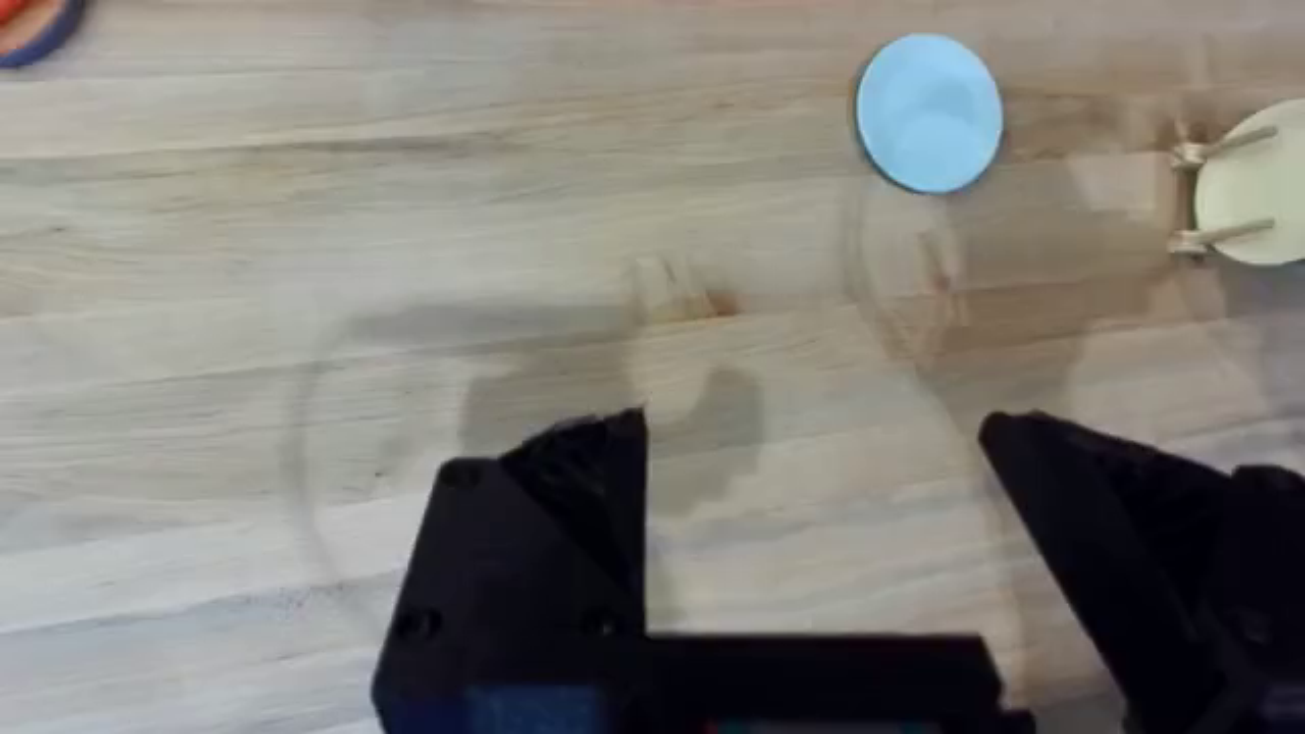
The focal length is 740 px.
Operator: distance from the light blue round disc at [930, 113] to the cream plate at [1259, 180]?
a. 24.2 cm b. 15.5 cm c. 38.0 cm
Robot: a
